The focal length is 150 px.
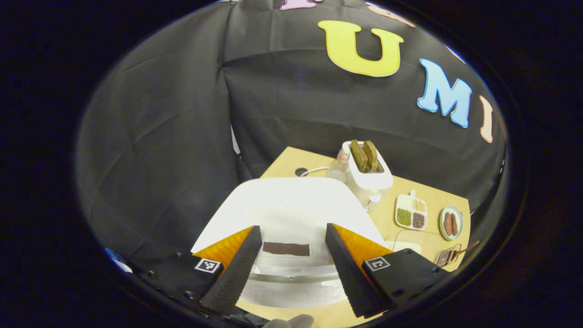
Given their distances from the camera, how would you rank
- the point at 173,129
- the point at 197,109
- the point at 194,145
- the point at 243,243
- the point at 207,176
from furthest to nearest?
the point at 207,176 → the point at 194,145 → the point at 197,109 → the point at 173,129 → the point at 243,243

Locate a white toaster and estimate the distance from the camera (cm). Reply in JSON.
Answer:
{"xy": [367, 175], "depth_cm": 39.7}

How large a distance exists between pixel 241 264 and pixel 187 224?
0.992 metres

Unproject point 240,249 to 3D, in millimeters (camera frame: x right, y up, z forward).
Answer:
(-43, -79, 97)

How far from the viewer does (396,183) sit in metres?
0.556

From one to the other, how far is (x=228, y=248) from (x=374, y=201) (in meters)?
0.420

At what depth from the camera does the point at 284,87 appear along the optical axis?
0.586 meters

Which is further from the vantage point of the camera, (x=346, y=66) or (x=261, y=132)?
(x=261, y=132)

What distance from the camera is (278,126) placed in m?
0.731

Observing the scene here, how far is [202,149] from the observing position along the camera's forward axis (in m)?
0.710

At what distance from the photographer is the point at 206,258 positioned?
0.240ft

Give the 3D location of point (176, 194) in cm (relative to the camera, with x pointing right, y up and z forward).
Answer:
(-65.8, -18.9, 62.3)

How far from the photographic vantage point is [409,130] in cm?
50.1

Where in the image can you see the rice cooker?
(291,282)

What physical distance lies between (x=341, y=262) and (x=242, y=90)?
0.837m

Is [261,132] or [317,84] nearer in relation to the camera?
[317,84]

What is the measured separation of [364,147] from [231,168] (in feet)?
2.735

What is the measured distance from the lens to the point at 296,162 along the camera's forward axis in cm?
69.4

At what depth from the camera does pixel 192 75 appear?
451 mm

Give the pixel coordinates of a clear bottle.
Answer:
(339, 166)
